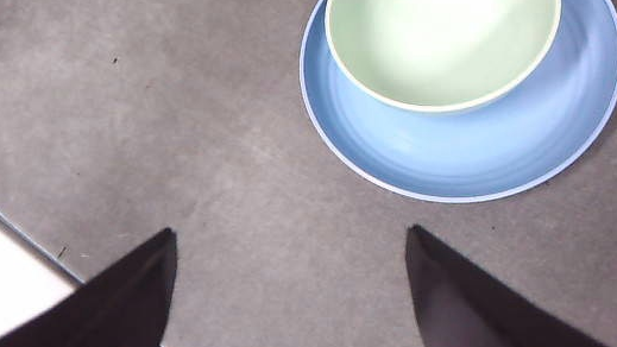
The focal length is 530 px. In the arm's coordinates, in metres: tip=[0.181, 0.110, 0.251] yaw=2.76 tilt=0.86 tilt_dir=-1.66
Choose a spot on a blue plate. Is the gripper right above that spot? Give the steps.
Blue plate: pixel (463, 147)
Where the gripper would land: (407, 321)
Offset right in the picture ≈ 0.045 m
Offset up in the picture ≈ 0.104 m
Picture right, in the arm's axes = (cos(yaw), sin(yaw)) = (cos(2.76), sin(2.76)) = (-0.928, 0.372)
Picture up, in the arm's axes = (-sin(yaw), cos(yaw)) = (-0.372, -0.928)
Move = offset right × picture right + offset up × picture up = 0.045 × (-0.928, 0.372) + 0.104 × (-0.372, -0.928) = (-0.080, -0.080) m
New position = tip + move = (0.181, 0.110) + (-0.080, -0.080) = (0.101, 0.030) m
Length of the move = √((-0.080)² + (-0.080)²) = 0.113 m
Lined up (within 0.02 m)? 0.113 ≥ 0.02, so no
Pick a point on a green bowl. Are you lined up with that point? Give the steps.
Green bowl: pixel (444, 11)
Where the gripper would land: (407, 321)
Offset right in the picture ≈ 0.046 m
Offset up in the picture ≈ 0.208 m
Picture right, in the arm's axes = (cos(yaw), sin(yaw)) = (cos(2.76), sin(2.76)) = (-0.928, 0.372)
Picture up, in the arm's axes = (-sin(yaw), cos(yaw)) = (-0.372, -0.928)
Move = offset right × picture right + offset up × picture up = 0.046 × (-0.928, 0.372) + 0.208 × (-0.372, -0.928) = (-0.120, -0.176) m
New position = tip + move = (0.181, 0.110) + (-0.120, -0.176) = (0.061, -0.066) m
Length of the move = √((-0.120)² + (-0.176)²) = 0.213 m
Lined up (within 0.02 m)? 0.213 ≥ 0.02, so no
